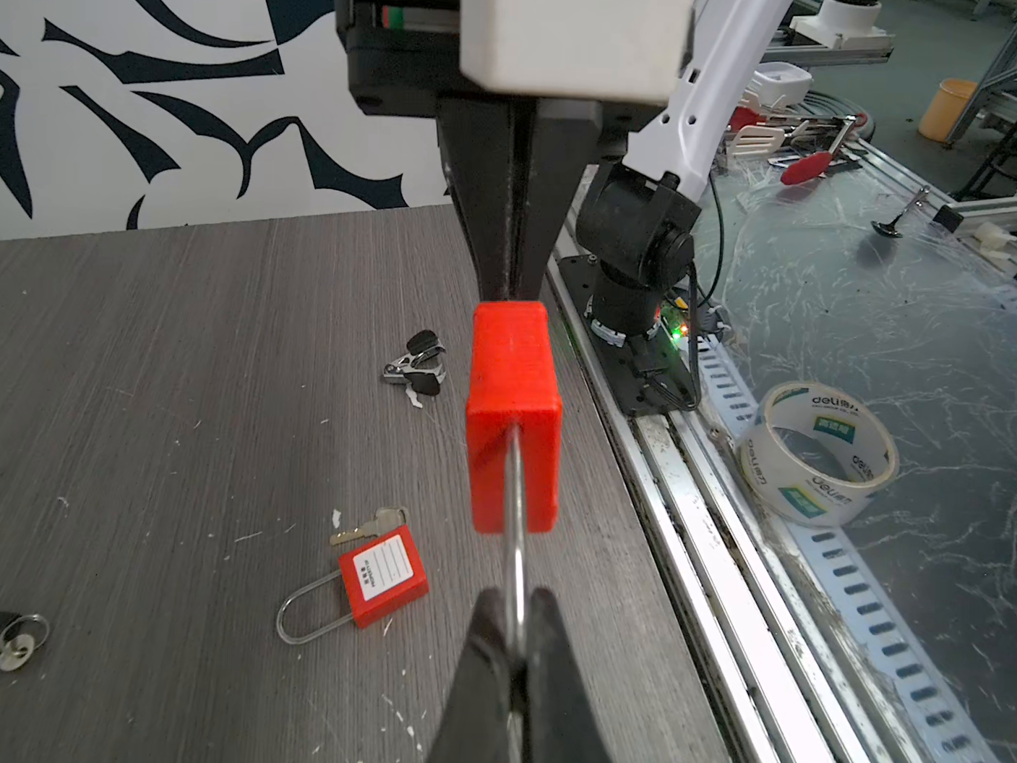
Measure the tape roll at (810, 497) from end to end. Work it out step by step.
Real span ≈ 9.9 cm
Edge pixels: (771, 509), (857, 401)
Span in the image = sqrt((857 - 771)^2 + (509 - 401)^2) = 138 px
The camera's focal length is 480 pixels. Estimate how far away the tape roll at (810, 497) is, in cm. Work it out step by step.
Depth = focal length * real span / span in the image = 480 * 9.9 / 138 = 34.4 cm
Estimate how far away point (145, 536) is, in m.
0.325
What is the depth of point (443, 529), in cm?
33.5
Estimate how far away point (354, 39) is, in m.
0.127
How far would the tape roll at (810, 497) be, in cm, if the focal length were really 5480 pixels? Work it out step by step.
Depth = focal length * real span / span in the image = 5480 * 9.9 / 138 = 393.1 cm
